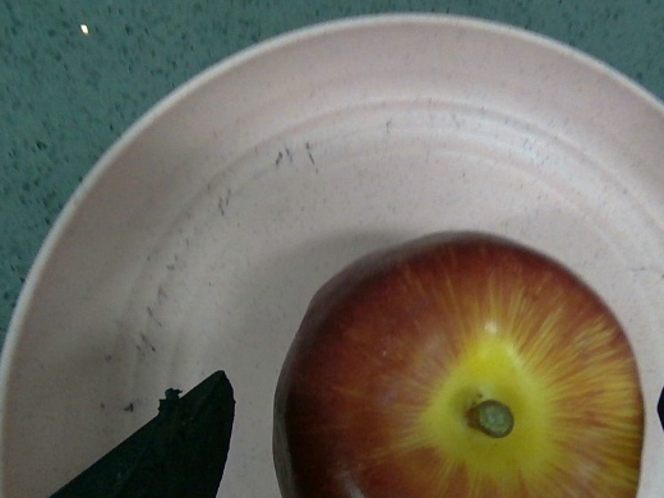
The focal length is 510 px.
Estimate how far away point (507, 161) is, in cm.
17.0
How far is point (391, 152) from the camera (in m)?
0.163
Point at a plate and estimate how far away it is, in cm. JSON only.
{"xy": [344, 139], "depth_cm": 15.8}
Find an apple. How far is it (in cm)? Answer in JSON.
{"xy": [460, 399], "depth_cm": 8.5}
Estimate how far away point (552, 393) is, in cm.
8.7
